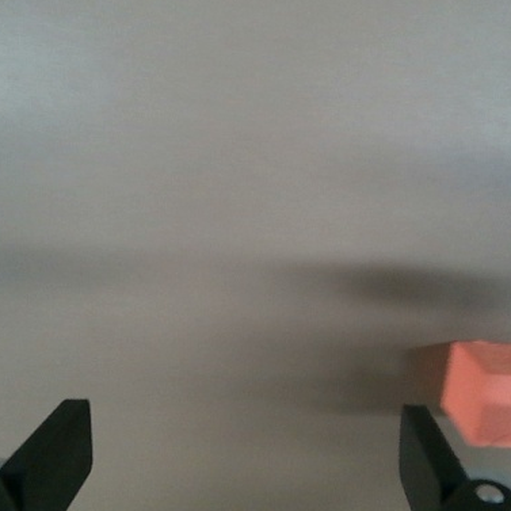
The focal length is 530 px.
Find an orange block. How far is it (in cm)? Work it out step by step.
Pixel: (499, 392)
Opposite edges: (498, 446), (506, 344)
Size in pixels = √((506 − 498)² + (446 − 344)²) = 102 px
Real size ≈ 7.9 cm
Depth = focal length × real size / size in pixels = 530 × 7.9 / 102 = 41.0 cm
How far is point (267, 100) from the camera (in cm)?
38.5
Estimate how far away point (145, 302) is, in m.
0.41
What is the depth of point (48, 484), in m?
0.12
